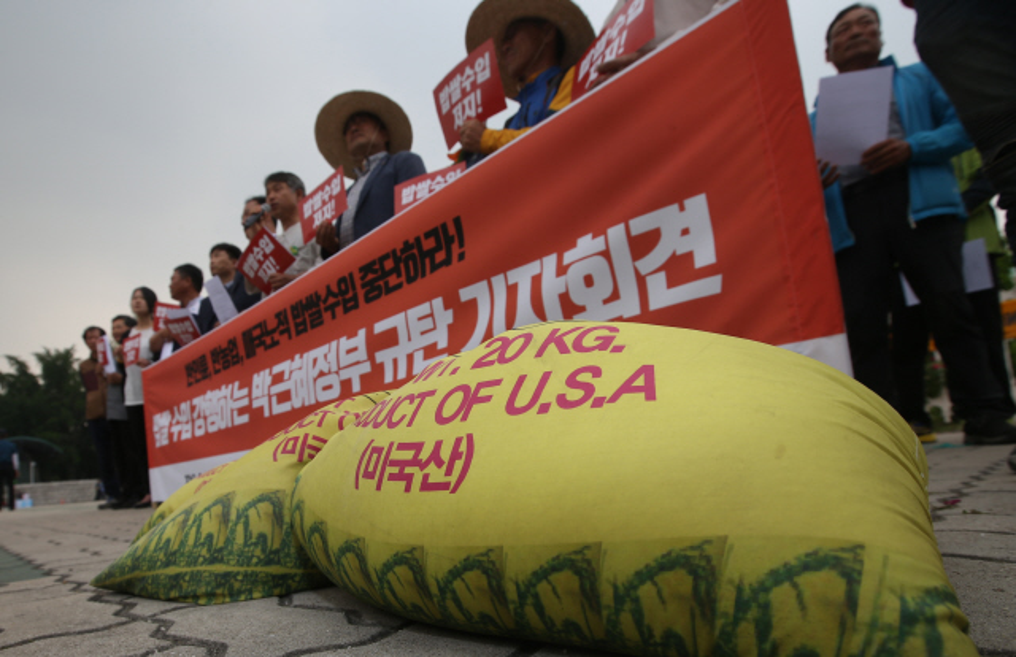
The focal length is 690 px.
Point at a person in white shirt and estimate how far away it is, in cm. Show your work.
Position in the image: (137, 400)
Opposite edges: (134, 505), (142, 288)
Span in the image = sqrt((142 - 134)^2 + (505 - 288)^2) = 217 px
Physical span ≈ 138.6 cm
Depth = focal length * physical span / span in the image = 690 * 138.6 / 217 = 440.7 cm
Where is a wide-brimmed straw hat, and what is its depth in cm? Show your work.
Position in the image: (354, 107)
Opposite edges: (315, 135), (407, 116)
Span in the image = sqrt((407 - 315)^2 + (135 - 116)^2) = 94 px
Physical span ≈ 40.9 cm
Depth = focal length * physical span / span in the image = 690 * 40.9 / 94 = 300.2 cm
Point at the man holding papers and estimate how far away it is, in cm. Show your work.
Position in the image: (365, 161)
Opposite edges: (351, 243), (372, 92)
Span in the image = sqrt((372 - 351)^2 + (243 - 92)^2) = 152 px
Physical span ≈ 63.8 cm
Depth = focal length * physical span / span in the image = 690 * 63.8 / 152 = 289.6 cm
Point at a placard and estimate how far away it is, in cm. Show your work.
Position in the image: (470, 92)
Opposite edges: (445, 140), (492, 40)
Span in the image = sqrt((492 - 445)^2 + (140 - 40)^2) = 110 px
Physical span ≈ 35.3 cm
Depth = focal length * physical span / span in the image = 690 * 35.3 / 110 = 221.4 cm
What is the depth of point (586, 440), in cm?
91.7
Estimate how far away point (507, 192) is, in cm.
172.0
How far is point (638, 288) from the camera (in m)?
1.46
